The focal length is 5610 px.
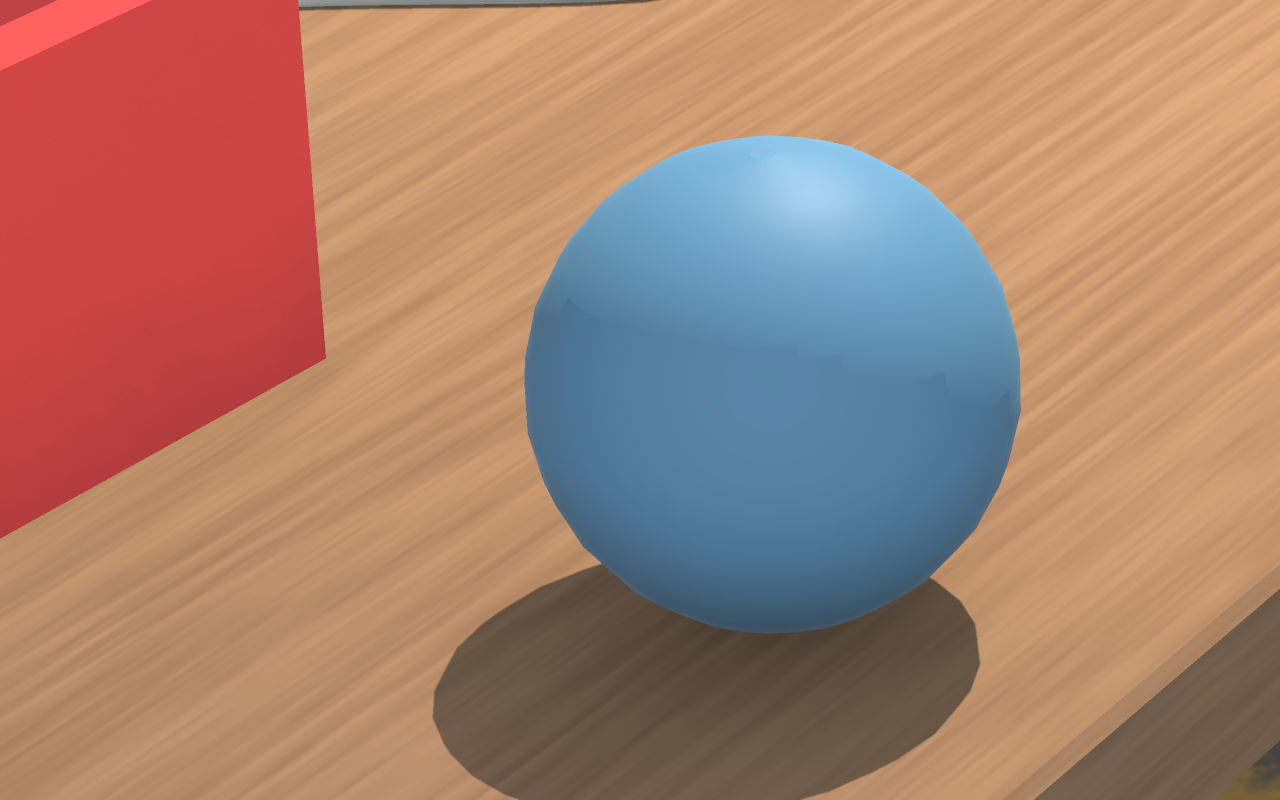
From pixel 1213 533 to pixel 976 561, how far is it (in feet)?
0.122

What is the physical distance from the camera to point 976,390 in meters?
0.806

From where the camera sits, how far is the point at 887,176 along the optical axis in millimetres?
815

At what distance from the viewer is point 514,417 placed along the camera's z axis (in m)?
0.909

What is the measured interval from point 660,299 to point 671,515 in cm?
3.1

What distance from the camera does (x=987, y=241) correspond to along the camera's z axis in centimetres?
96.5

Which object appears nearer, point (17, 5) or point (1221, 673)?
point (1221, 673)

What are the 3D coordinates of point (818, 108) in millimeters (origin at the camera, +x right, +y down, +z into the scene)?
(33, -53, 1024)

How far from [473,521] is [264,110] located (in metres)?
0.081

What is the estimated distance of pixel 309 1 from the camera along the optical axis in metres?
1.081

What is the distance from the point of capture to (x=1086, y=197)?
980mm

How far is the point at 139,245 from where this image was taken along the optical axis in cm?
88.8

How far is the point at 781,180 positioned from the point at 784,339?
0.027 metres

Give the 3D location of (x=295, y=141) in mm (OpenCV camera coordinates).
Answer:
(-56, -42, 914)

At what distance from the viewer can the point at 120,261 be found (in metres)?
0.886

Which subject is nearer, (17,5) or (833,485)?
(833,485)

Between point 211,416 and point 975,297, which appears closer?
point 975,297

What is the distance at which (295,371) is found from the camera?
928 millimetres

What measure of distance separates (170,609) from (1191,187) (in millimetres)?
223

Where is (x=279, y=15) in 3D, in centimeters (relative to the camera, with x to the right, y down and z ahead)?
(-5.8, -6.2, 90.4)

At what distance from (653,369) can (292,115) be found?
137 mm
